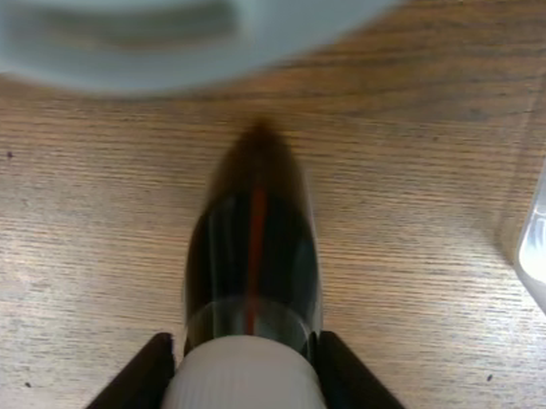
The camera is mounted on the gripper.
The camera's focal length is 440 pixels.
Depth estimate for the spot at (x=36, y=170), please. Around 166 millimetres
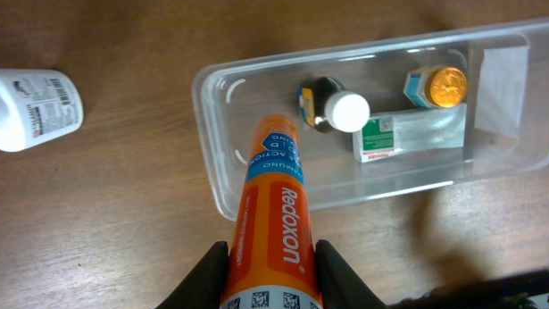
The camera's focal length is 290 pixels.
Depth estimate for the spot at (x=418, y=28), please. Around 324 millimetres
